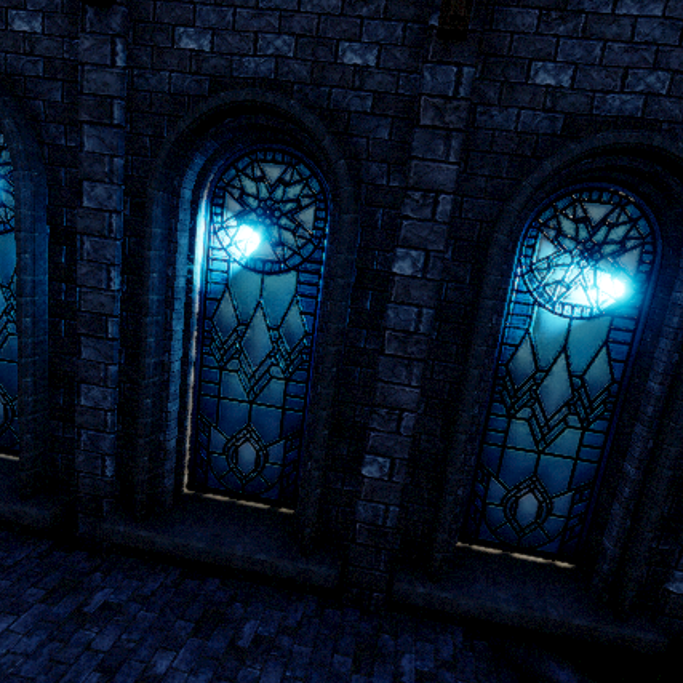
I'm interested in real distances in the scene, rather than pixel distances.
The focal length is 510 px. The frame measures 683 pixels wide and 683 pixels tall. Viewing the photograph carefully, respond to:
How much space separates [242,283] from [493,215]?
2.49m

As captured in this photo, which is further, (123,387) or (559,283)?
(123,387)

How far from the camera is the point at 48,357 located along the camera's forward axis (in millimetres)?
5267

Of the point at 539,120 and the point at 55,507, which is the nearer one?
the point at 539,120

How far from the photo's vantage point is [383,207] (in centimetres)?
454

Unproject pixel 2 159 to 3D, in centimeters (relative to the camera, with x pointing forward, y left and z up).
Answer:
(542, 347, 186)

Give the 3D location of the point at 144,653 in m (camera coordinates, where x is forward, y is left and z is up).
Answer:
(4.27, 1.69, -2.68)

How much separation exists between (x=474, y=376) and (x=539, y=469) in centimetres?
150

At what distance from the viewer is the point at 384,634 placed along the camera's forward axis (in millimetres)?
4829

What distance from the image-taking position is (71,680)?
3927 millimetres

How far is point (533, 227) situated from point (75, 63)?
4369 mm

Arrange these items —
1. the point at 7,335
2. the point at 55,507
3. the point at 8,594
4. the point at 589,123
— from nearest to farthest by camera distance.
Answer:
the point at 589,123 < the point at 8,594 < the point at 55,507 < the point at 7,335

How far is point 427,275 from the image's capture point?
4.51 m

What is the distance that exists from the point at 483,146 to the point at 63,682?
18.0ft

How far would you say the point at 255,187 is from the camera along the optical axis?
5.07 m

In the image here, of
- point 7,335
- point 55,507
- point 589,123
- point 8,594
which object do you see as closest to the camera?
point 589,123

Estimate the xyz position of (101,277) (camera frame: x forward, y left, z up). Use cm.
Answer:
(497, 229, 60)

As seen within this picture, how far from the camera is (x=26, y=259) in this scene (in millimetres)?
4863

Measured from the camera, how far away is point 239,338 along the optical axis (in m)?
5.34

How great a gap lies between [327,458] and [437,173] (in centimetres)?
273

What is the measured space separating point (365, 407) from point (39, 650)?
345cm

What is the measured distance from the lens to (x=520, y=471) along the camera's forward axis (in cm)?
511

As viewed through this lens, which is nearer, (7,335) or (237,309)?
(237,309)
